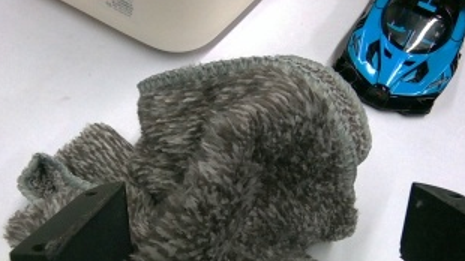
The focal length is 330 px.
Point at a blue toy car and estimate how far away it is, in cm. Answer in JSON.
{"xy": [396, 63], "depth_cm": 19.6}
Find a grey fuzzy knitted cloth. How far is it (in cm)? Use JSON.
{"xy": [236, 170], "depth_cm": 8.3}
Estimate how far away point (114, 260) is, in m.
0.079
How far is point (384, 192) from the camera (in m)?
0.178
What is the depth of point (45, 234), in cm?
6.3
